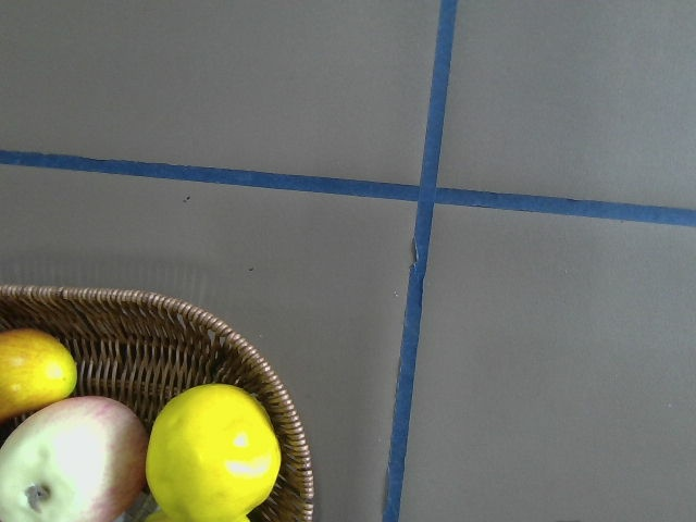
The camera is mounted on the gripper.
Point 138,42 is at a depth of 346 mm.
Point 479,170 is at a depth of 318 mm.
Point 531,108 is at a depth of 314 mm.
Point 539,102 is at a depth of 314 mm.
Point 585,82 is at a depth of 310 mm.
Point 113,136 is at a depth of 348 mm.
